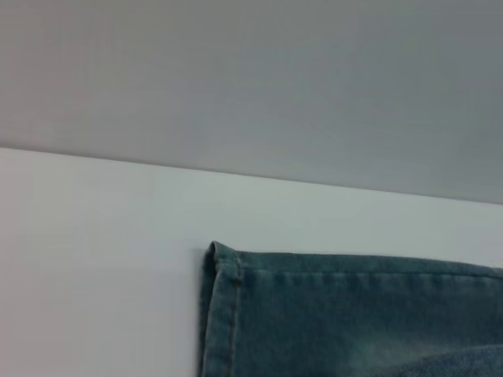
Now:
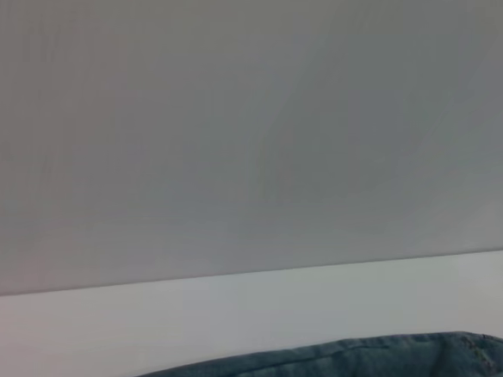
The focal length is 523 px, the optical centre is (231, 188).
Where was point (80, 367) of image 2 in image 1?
[315, 240]
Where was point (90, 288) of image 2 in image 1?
[322, 188]
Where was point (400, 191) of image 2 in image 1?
out of view
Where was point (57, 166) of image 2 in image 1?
[323, 85]
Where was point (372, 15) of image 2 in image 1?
out of view
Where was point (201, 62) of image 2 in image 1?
[458, 7]
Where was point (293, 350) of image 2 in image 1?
[490, 270]
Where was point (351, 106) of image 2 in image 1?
out of view
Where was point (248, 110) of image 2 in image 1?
[490, 52]
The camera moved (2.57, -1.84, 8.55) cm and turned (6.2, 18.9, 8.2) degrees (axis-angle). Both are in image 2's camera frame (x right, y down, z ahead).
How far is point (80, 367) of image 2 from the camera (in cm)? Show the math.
In image 1: (315, 240)
Lens distortion: small
With the camera's turn undone = (315, 240) rotated by (-6.2, -18.9, -8.2) degrees = (152, 298)
Disparity in x = 152 − 80 = 72 px
Pixels from centre = 152 − 231 = -79 px
Depth = (focal length × move right − pixels from centre × move ahead) ÷ disparity = (523 × 2.57 − (-79) × 8.55) ÷ 72 = (1344.11 − (-675.45)) ÷ 72 = 2019.56 ÷ 72 = 28.0 cm
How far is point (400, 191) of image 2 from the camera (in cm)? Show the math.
In image 1: out of view, so can't triangulate
Estimated depth ≈ 42.9 cm
